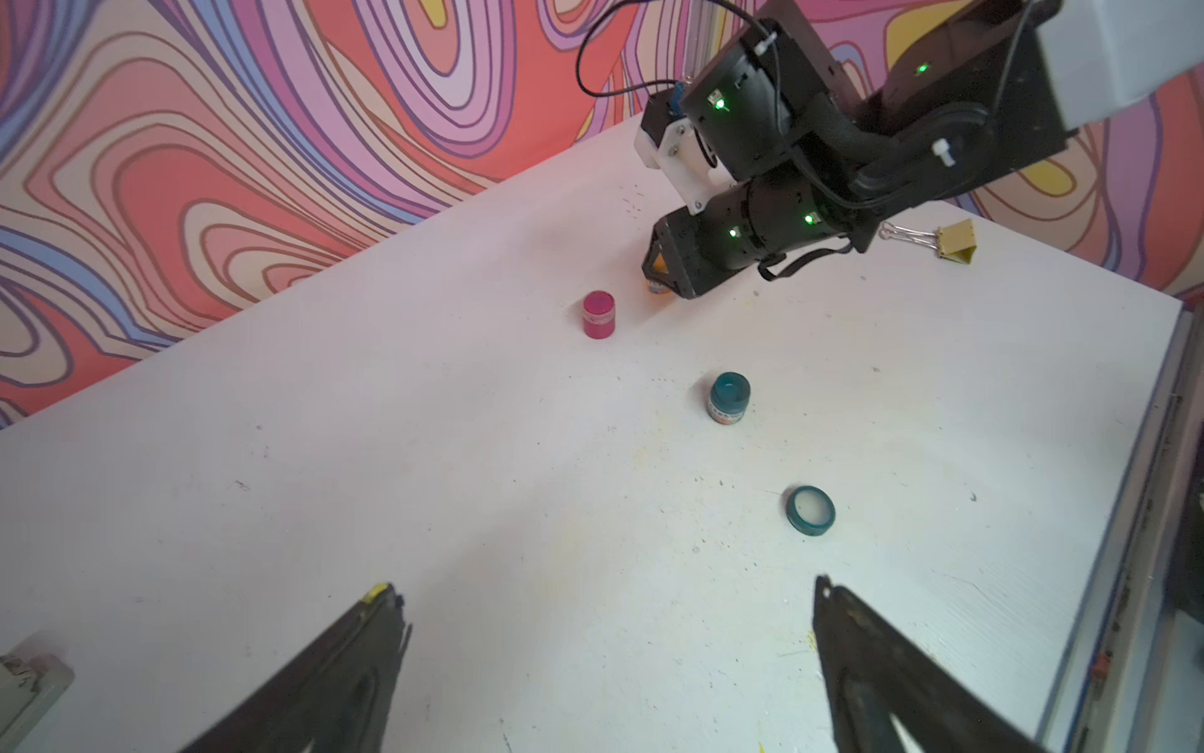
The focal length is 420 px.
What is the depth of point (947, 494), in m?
0.334
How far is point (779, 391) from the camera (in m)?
0.392
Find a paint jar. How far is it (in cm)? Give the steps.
Position in the image: (729, 390)
Edges: (719, 421), (738, 373)
Apparent size = √((738 - 719)² + (421 - 373)²) = 52 px
Real size ≈ 4.3 cm
Depth = focal length × real size / apparent size = 420 × 4.3 / 52 = 34.7 cm
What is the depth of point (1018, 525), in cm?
31.9
